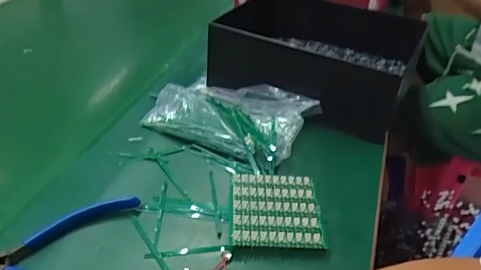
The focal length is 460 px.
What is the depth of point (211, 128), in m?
0.507
